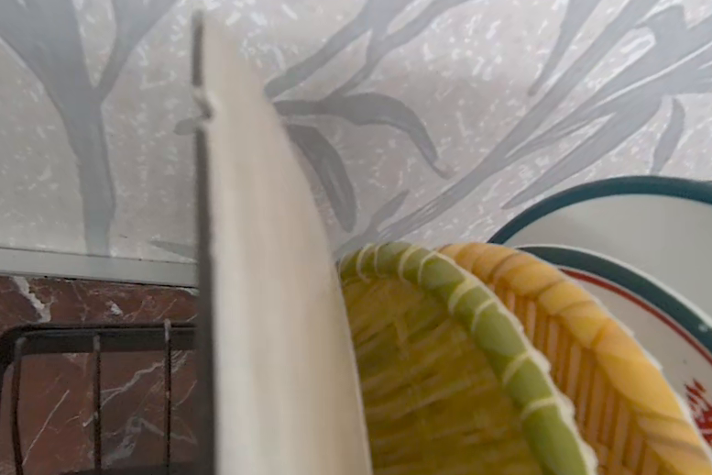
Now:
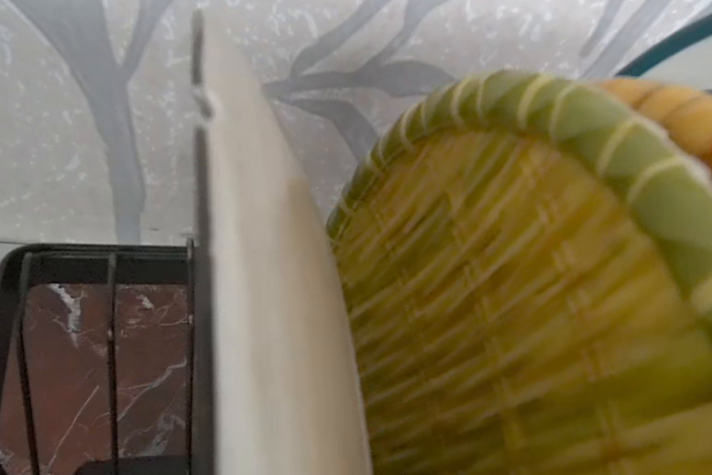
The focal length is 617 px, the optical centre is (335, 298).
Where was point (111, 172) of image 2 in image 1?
[82, 183]
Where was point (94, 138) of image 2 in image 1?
[67, 152]
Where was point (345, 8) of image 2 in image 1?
[311, 45]
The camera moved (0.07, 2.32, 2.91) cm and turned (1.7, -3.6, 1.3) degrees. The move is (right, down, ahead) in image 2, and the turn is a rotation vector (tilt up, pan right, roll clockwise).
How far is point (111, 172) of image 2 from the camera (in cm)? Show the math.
In image 1: (82, 183)
Lens distortion: small, but non-square pixels can throw off triangulation
Depth: about 45.0 cm
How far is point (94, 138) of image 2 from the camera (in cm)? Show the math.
In image 1: (67, 152)
Lens distortion: small, but non-square pixels can throw off triangulation
Depth: about 42.4 cm
